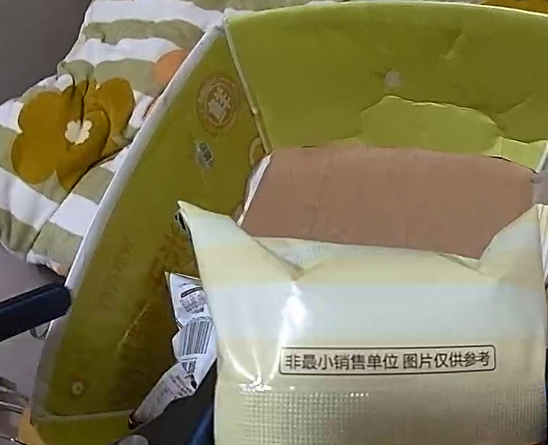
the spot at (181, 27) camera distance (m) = 0.897
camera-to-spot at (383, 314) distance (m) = 0.083
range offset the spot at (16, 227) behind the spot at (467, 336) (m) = 0.701
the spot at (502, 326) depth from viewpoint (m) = 0.079
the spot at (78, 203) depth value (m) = 0.786
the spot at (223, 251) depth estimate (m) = 0.100
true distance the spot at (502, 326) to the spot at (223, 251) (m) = 0.062
